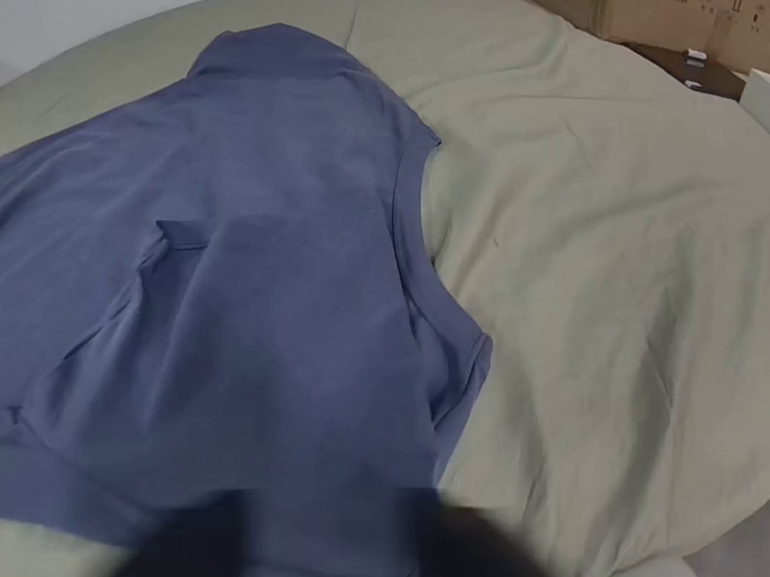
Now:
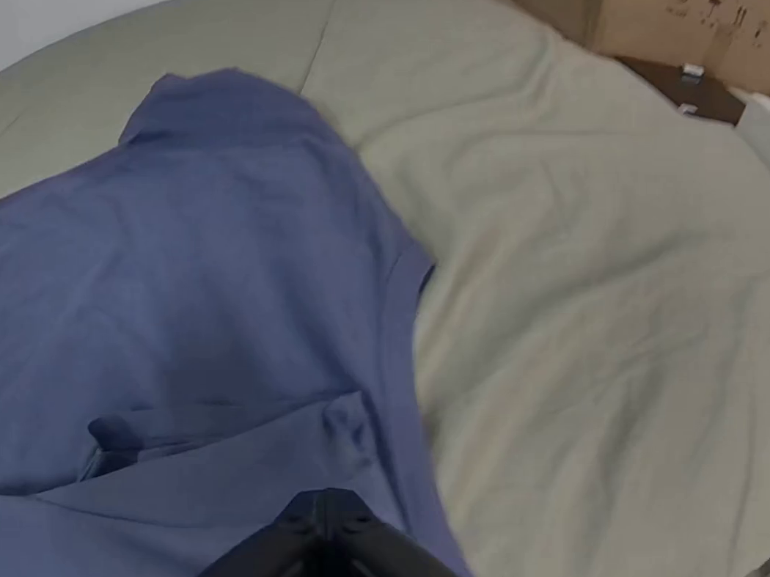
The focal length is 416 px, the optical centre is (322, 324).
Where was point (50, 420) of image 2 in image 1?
[103, 331]
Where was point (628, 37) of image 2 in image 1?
[634, 23]
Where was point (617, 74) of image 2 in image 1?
[626, 55]
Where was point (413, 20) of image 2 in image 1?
[435, 10]
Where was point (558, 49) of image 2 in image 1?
[570, 34]
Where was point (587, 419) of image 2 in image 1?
[631, 317]
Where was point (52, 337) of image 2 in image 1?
[106, 262]
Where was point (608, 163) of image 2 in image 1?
[623, 122]
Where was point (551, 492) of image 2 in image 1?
[608, 378]
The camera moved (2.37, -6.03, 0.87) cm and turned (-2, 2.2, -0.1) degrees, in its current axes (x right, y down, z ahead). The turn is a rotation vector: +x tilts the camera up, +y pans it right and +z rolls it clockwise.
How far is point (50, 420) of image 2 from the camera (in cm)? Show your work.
Same point in image 1: (103, 331)
Lens distortion: too large to triangulate
Depth ~ 20.6 cm
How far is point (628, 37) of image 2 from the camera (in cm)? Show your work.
Same point in image 1: (634, 23)
Lens distortion: too large to triangulate
Depth ~ 40.0 cm
